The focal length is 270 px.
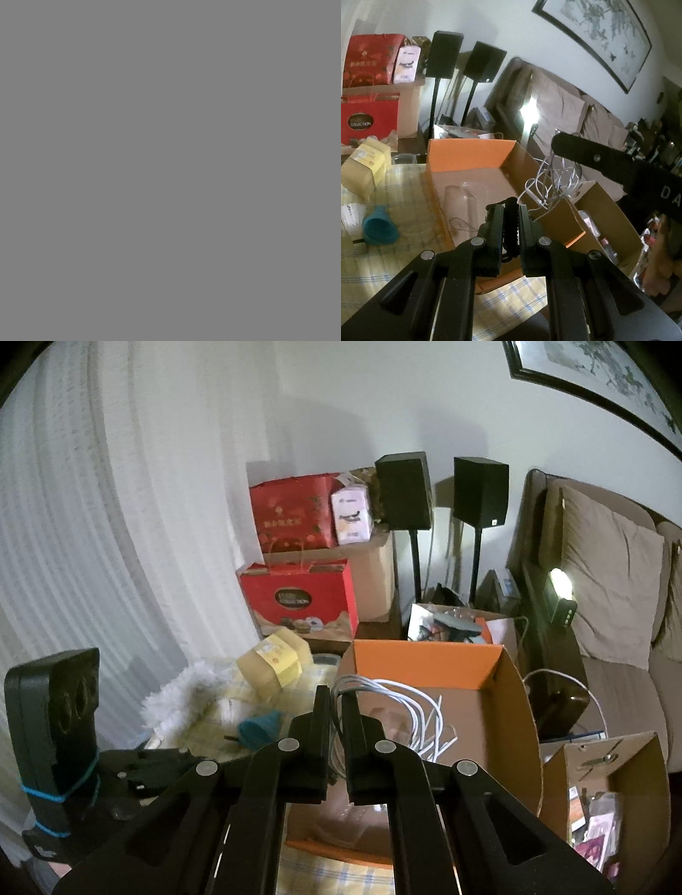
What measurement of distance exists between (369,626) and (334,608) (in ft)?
0.55

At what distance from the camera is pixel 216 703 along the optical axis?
448 mm

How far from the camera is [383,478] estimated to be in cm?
67.4

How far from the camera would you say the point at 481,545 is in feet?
3.15

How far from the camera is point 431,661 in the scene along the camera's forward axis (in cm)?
38.7

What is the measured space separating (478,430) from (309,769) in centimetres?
110.6

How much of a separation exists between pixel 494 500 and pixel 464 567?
15.57 inches

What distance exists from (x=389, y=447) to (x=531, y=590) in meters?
0.72

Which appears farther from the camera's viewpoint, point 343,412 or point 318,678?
point 343,412

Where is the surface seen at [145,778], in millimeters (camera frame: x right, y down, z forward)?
(-123, 101, 110)

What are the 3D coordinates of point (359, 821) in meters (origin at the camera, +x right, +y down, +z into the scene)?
(0.024, 0.252, 0.258)

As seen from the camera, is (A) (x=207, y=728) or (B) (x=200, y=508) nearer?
(A) (x=207, y=728)

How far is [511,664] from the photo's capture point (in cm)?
31.7

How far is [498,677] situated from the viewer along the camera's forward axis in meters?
0.36

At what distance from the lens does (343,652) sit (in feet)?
2.63

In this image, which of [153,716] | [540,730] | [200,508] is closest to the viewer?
[153,716]

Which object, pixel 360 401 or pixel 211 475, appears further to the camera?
pixel 360 401

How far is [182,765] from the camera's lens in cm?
13.4

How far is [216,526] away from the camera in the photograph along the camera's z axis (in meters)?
0.57

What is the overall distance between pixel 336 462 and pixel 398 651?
0.88 meters

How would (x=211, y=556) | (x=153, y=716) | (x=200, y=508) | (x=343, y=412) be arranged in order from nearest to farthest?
(x=153, y=716)
(x=200, y=508)
(x=211, y=556)
(x=343, y=412)

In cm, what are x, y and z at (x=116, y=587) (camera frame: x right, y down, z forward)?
(-47.1, -6.7, 40.6)

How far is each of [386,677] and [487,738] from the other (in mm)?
193
